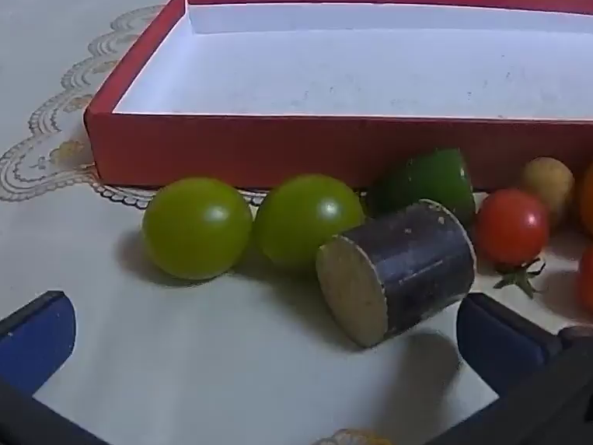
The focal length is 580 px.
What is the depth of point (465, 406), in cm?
13.8
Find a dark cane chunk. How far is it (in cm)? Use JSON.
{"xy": [397, 275], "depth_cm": 14.5}
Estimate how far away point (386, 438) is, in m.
0.133
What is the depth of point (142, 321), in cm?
17.3
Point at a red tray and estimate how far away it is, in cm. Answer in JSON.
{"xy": [428, 146], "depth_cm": 20.6}
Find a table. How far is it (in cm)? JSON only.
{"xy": [207, 364], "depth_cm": 15.7}
